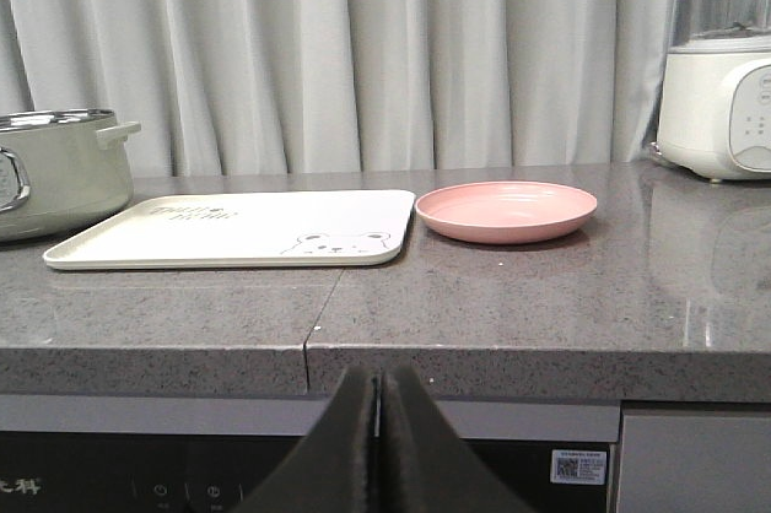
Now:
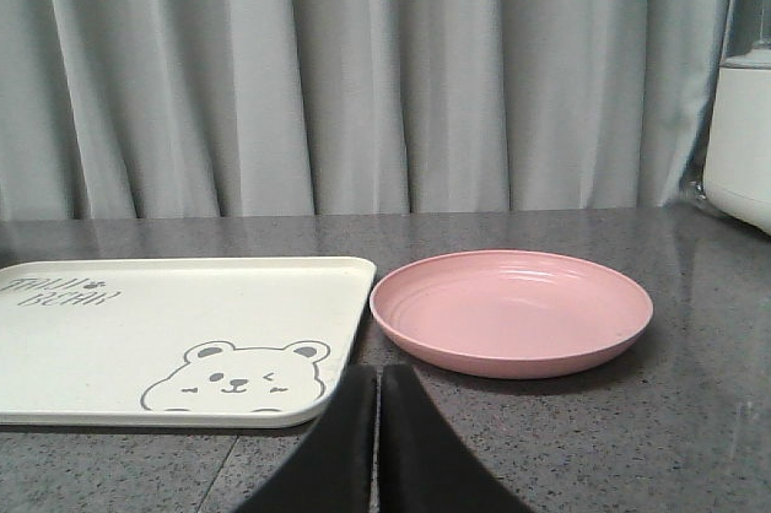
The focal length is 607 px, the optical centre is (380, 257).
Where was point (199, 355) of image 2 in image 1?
[306, 239]
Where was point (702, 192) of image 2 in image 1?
[657, 148]
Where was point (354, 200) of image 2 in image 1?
[391, 160]
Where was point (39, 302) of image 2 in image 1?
[183, 218]
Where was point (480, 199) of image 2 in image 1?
[489, 158]
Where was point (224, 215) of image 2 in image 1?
[290, 172]
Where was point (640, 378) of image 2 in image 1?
[585, 243]
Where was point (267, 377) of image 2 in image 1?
[353, 246]
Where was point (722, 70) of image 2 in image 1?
[669, 56]
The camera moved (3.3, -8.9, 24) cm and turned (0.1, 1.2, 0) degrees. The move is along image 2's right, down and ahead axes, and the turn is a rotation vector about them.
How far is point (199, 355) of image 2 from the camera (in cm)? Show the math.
In image 1: (306, 239)
Lens distortion: small
With the camera's turn undone = (306, 239) rotated by (-0.1, -1.2, 0) degrees = (293, 240)
Parallax in y = 240 − 355 = -115 px
Pixels from centre = 240 − 257 = -17 px
Depth = (focal length × move down − pixels from centre × move ahead) ÷ parallax = (607 × (-8.9) − (-17) × 24) ÷ (-115) = (-5402.3 − (-408)) ÷ (-115) = -4994.3 ÷ (-115) = 43.4 cm
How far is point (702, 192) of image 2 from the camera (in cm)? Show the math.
In image 1: (657, 148)
Lens distortion: small
With the camera's turn undone = (657, 148) rotated by (-0.1, -1.2, 0) degrees = (642, 150)
Parallax in x = 642 − 702 = -60 px
Pixels from centre = 642 − 380 = 262 px
Depth = (focal length × move right − pixels from centre × move ahead) ÷ parallax = (607 × 3.3 − 262 × 24) ÷ (-60) = (2003.1 − 6288) ÷ (-60) = -4284.9 ÷ (-60) = 71.4 cm
